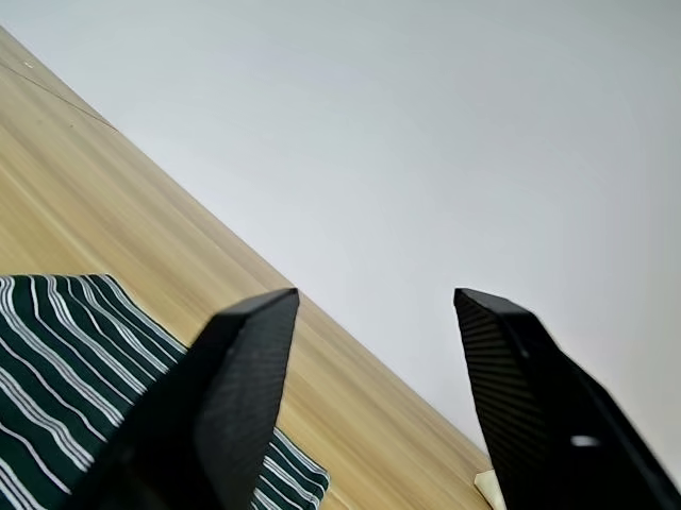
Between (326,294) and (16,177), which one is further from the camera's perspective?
(326,294)

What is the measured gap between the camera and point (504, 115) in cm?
57.8

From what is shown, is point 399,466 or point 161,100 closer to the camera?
point 399,466

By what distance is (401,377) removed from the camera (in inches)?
25.75

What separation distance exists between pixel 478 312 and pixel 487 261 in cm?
57.0

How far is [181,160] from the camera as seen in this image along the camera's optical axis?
25.55 inches

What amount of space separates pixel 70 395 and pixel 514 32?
77.3cm

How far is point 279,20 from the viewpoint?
0.603 m

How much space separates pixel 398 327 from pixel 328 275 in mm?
172

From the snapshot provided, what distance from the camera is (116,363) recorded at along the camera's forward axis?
0.248 metres

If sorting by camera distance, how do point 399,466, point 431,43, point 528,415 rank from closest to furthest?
point 528,415
point 399,466
point 431,43

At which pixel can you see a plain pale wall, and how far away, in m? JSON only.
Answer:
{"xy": [447, 126], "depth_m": 0.589}

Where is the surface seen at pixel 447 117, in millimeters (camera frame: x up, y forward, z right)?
(283, 587, 190)

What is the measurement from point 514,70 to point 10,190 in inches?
29.16

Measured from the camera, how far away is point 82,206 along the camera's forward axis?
1.281 feet

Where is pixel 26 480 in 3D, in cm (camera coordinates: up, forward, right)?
(-10.6, 16.0, -16.2)

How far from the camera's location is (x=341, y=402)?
1.491 ft

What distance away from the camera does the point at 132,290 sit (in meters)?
0.334
